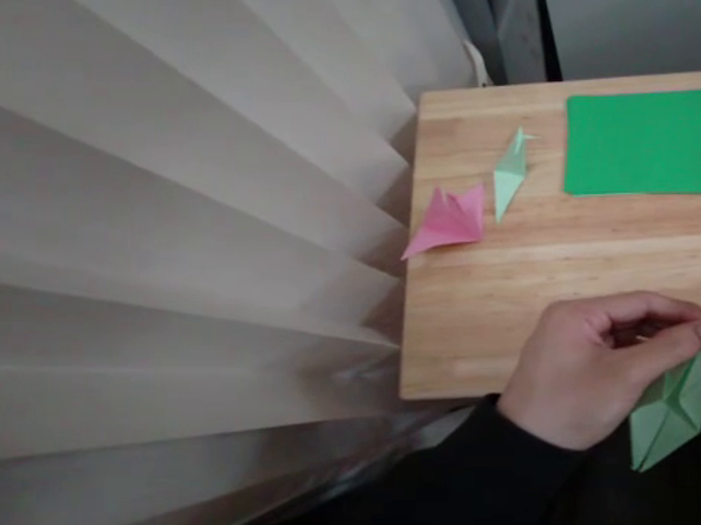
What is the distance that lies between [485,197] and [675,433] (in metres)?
0.317

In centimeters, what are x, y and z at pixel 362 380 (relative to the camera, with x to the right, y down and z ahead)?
(0.9, 14.5, 48.5)

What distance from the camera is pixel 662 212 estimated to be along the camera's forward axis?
1.151 feet

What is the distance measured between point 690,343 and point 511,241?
25.3 cm

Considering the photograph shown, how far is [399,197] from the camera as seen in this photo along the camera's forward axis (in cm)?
51.1

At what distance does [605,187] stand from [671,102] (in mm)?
139

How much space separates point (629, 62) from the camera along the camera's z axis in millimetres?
617

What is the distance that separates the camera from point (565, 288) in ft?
1.212

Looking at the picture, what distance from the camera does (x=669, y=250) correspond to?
13.21 inches

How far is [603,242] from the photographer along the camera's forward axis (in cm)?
36.8

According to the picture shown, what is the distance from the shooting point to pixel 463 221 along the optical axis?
1.375ft

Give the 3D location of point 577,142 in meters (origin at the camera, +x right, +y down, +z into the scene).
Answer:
(0.195, -0.156, 0.414)

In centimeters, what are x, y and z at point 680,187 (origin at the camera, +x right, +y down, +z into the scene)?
(27.0, -9.4, 35.1)

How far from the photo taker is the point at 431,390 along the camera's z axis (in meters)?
0.387

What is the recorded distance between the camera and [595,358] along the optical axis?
0.591ft
